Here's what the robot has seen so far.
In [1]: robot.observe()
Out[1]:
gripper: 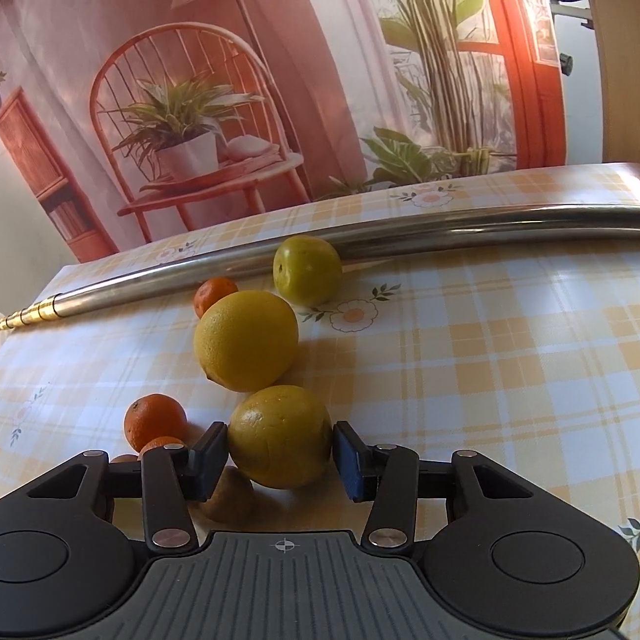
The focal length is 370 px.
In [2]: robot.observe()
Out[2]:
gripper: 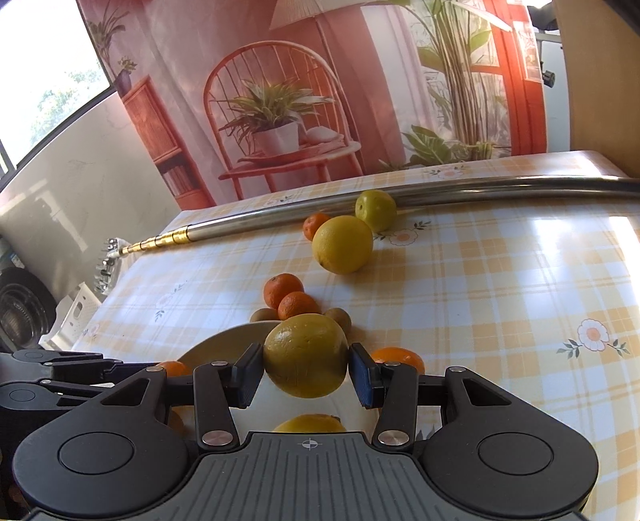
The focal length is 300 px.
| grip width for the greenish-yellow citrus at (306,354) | 1.4 inches |
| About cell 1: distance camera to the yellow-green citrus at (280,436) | 5.0 inches |
